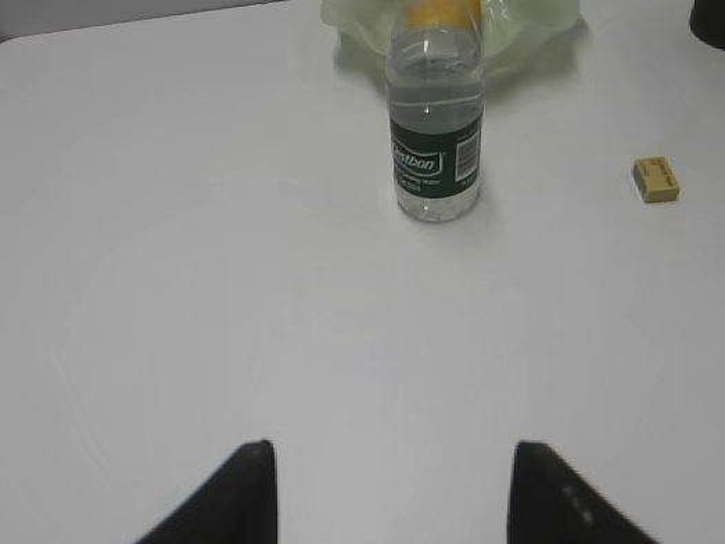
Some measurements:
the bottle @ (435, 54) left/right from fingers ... 2.8 cm right
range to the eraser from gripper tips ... 40.7 cm
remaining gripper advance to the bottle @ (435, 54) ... 30.3 cm
